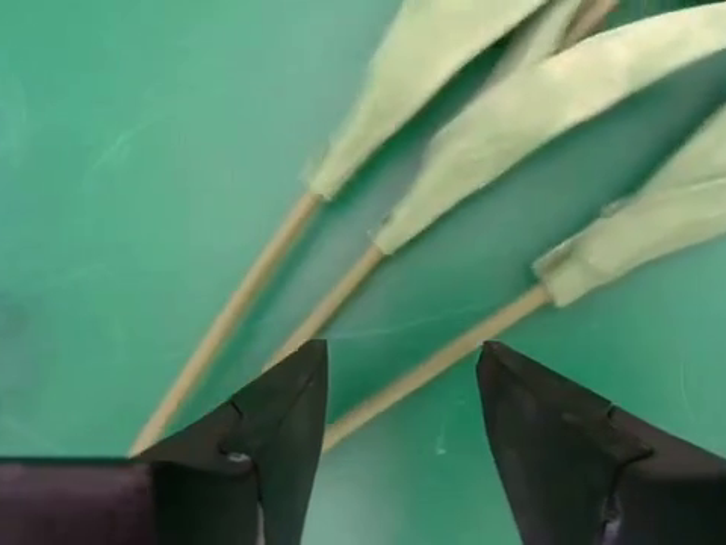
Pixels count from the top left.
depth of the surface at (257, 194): 13 centimeters
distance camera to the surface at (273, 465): 6 centimeters
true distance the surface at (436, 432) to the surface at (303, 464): 5 centimeters
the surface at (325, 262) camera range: 12 centimeters
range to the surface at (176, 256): 13 centimeters
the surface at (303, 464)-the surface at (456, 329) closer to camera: the surface at (303, 464)
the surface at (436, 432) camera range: 12 centimeters
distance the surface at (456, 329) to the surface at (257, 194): 6 centimeters
